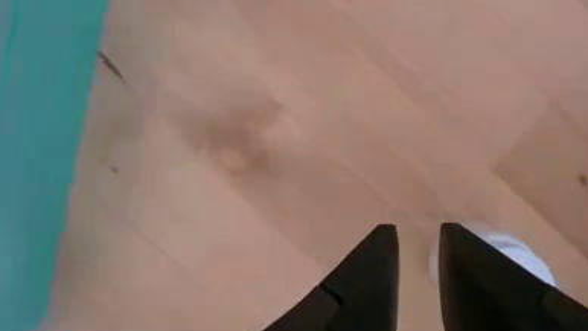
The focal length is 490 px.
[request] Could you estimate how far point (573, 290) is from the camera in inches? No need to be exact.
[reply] 9
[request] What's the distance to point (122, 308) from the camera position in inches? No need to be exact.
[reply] 10
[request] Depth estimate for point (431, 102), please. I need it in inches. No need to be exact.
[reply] 9
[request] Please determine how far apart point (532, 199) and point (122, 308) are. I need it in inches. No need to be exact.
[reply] 8
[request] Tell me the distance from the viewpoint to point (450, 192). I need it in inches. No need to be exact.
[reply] 9
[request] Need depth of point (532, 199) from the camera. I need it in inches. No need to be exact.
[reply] 9
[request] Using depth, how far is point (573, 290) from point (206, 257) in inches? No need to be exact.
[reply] 7
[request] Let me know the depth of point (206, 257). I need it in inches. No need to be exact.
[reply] 10
